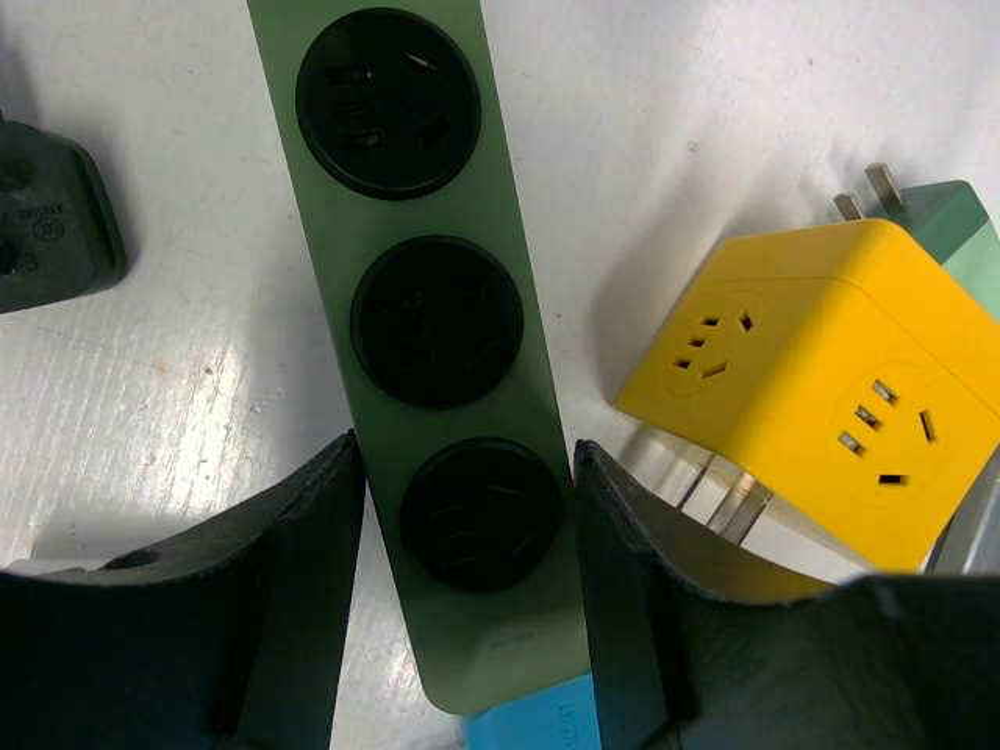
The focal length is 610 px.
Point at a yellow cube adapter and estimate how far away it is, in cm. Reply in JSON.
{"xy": [824, 358], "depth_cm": 12.0}
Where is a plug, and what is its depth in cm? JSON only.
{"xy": [60, 241], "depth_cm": 12.1}
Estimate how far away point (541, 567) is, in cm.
14.5
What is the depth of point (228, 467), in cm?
15.2
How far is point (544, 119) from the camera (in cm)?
15.9
